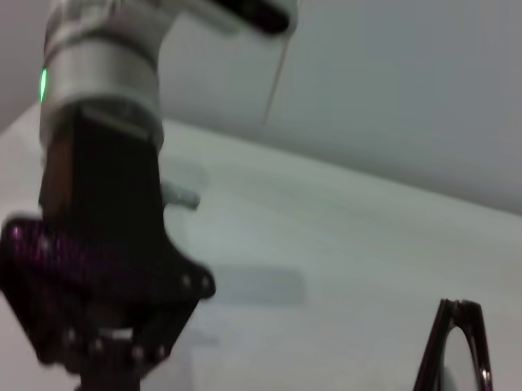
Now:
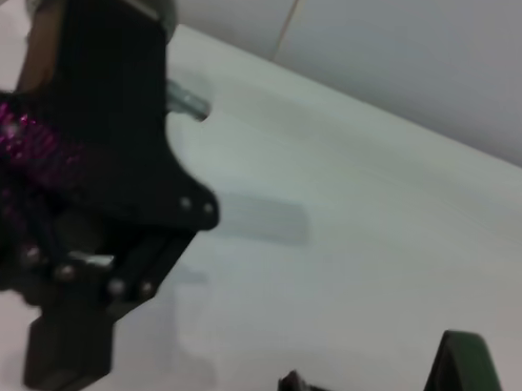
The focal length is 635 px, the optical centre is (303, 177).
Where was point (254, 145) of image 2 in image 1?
[250, 219]
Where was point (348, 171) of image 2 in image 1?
[339, 233]
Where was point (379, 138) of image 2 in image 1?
[366, 199]
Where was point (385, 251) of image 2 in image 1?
[379, 301]
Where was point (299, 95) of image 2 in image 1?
[288, 169]
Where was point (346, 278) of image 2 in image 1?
[345, 328]
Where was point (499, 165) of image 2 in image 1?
[483, 211]
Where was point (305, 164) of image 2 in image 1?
[298, 231]
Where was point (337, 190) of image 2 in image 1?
[330, 251]
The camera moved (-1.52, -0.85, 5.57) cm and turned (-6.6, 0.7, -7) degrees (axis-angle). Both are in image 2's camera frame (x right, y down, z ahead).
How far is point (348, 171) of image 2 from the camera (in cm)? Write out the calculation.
In image 1: (339, 233)
Lens distortion: small
Corrected for the turn = (339, 233) rotated by (6.6, -0.7, 7) degrees = (329, 163)
Disparity in x = 329 - 348 = -19 px
Pixels from centre = 329 - 303 = 26 px
Depth = (focal length × move right - pixels from centre × move ahead) / disparity = (635 × (-1.52) - 26 × 5.57) / (-19) = (-965.2 - 144.82) / (-19) = -1110.02 / (-19) = 58.4 cm
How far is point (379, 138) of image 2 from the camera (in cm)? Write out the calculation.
In image 1: (366, 199)
Lens distortion: small
Corrected for the turn = (366, 199) rotated by (6.6, -0.7, 7) degrees = (360, 133)
Disparity in x = 360 - 379 = -19 px
Pixels from centre = 360 - 303 = 57 px
Depth = (focal length × move right - pixels from centre × move ahead) / disparity = (635 × (-1.52) - 57 × 5.57) / (-19) = (-965.2 - 317.49) / (-19) = -1282.69 / (-19) = 67.5 cm
